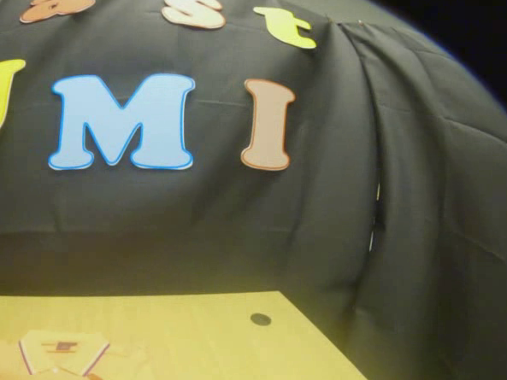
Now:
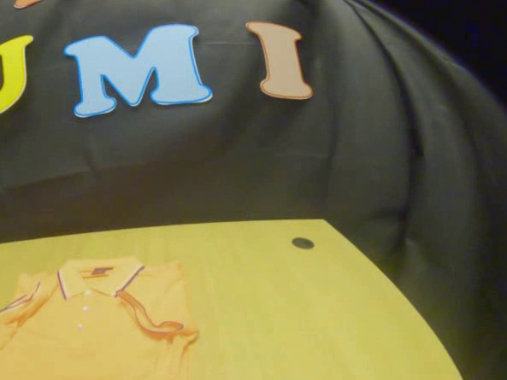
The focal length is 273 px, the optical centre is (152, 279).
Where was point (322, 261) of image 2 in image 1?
[281, 338]
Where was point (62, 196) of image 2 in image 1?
[23, 253]
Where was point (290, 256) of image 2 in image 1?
[249, 333]
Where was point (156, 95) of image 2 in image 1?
[136, 155]
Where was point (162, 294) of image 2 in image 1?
[132, 376]
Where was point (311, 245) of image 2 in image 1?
[269, 321]
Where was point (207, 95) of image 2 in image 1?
[187, 162]
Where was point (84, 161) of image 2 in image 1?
[50, 219]
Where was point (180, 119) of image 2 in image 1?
[156, 186]
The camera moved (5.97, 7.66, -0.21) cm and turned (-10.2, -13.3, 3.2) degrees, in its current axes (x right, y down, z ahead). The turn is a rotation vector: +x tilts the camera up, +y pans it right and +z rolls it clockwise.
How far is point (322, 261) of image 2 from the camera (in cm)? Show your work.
Same point in image 1: (281, 338)
Lens distortion: too large to triangulate
Estimated depth ≈ 48.8 cm
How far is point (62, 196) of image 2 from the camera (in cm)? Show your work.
Same point in image 1: (23, 253)
Lens distortion: too large to triangulate
Estimated depth ≈ 70.0 cm
